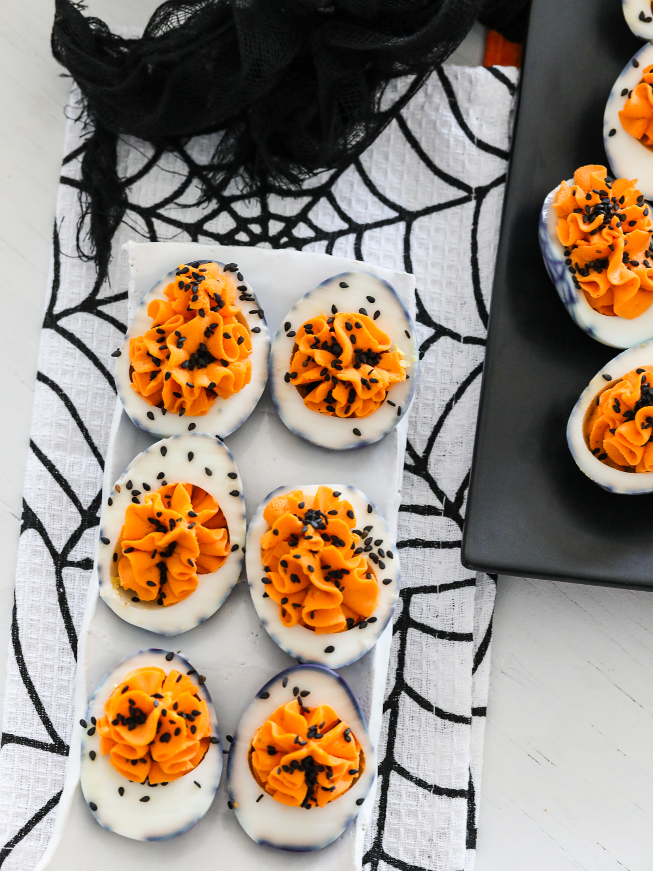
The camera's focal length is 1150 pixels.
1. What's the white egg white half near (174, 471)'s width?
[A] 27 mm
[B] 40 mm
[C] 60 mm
[B]
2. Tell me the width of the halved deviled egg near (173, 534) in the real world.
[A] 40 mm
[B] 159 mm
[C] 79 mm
[A]
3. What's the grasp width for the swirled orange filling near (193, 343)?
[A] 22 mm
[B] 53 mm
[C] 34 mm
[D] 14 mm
[C]
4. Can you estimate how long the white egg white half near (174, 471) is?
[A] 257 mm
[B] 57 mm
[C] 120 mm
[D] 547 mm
[B]
